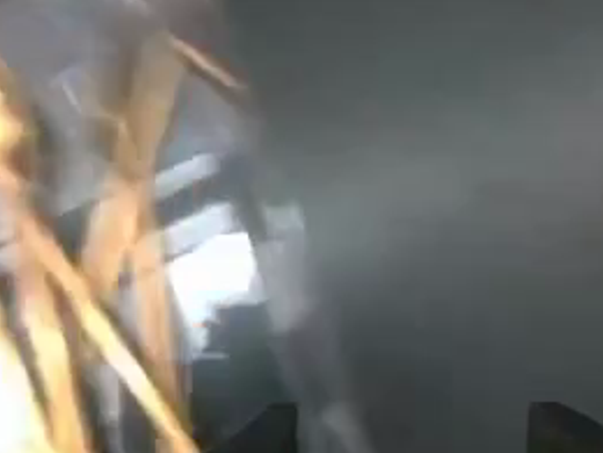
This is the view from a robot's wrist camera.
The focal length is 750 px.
Compute the depth of the point at (244, 300) in camera coordinates. Give it in centimetres. ~26 cm
the depth at the point at (504, 238)? Give it in centimetres. ~27 cm
What's the camera depth reading for the point at (587, 254)? Give it in centimetres. ~27 cm
